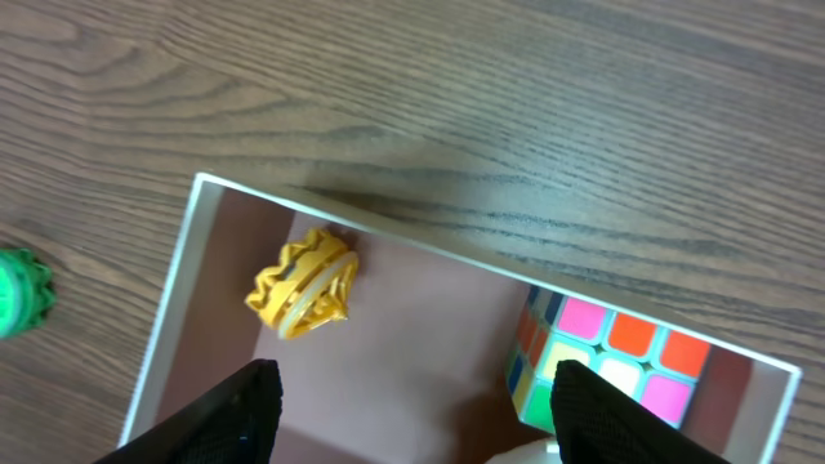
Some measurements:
Suppose you drive the end effector forward by 4cm. Would you still come up short of the small yellow wheel-shaped toy at pixel column 299, row 295? Write 1 for yes and 0 for no.
1

Looking at the image, does the green toy at pixel column 27, row 297 sit to the right of the end effector? Write 1 for yes and 0 for no.
0

For alignment with the small yellow wheel-shaped toy at pixel column 299, row 295, is a left correction of the hand required? Write 1 for yes and 0 for no.
1

Still short of the green toy at pixel column 27, row 297 after the jaws advance 20cm straight ahead? Write 1 for yes and 0 for no.
0

